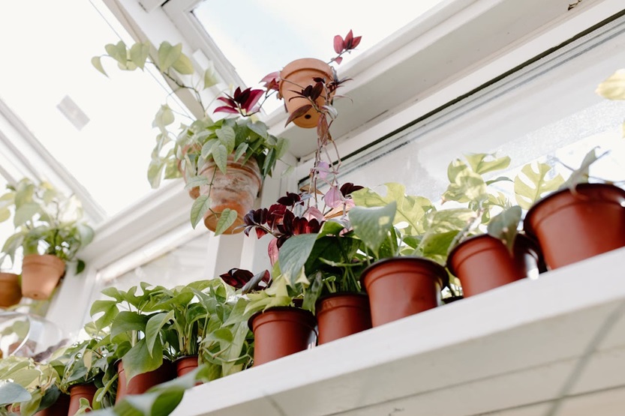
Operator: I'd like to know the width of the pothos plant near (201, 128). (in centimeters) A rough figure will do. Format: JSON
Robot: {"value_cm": 37}
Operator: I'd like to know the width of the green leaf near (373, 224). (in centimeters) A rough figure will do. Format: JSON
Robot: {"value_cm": 6}
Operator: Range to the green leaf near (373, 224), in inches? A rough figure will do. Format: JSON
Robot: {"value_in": 52}
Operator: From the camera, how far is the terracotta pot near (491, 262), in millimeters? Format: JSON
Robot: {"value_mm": 1292}
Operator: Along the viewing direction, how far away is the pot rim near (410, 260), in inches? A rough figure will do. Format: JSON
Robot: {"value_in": 53}
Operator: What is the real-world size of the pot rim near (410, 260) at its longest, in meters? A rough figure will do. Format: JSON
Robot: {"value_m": 0.12}
